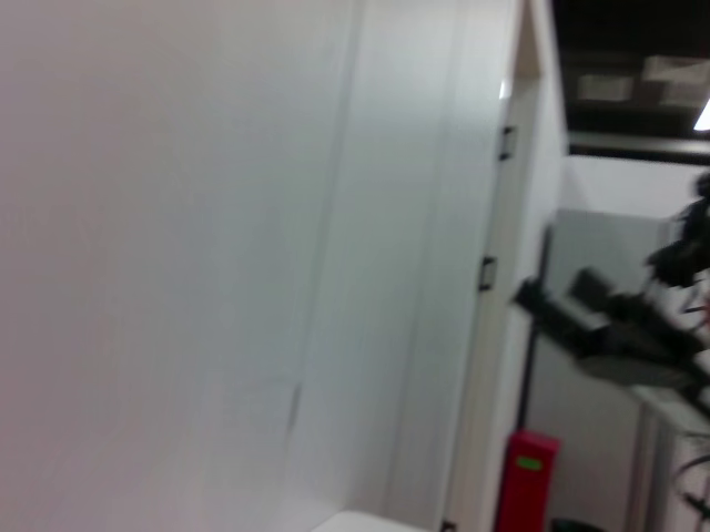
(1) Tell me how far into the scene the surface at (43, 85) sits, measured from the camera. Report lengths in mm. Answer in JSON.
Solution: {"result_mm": 271}
